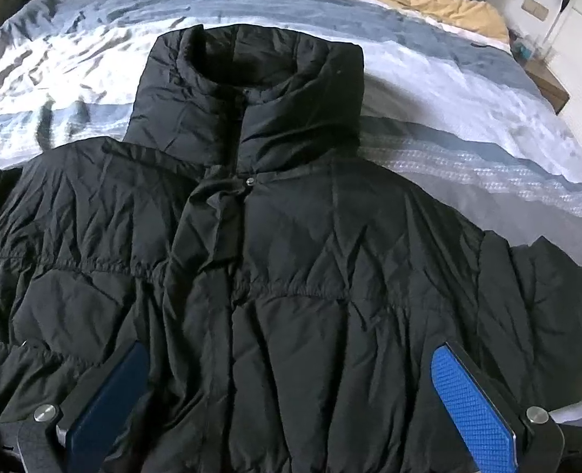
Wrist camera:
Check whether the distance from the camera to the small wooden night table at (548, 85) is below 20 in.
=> no
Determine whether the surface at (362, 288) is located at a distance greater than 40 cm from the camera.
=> no
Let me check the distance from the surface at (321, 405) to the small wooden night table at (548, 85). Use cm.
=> My estimate is 167.0 cm.
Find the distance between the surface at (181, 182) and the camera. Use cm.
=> 29.1 cm, roughly.
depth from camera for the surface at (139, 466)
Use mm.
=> Around 167 mm.
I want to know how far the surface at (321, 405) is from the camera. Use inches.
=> About 8.4 in from the camera.
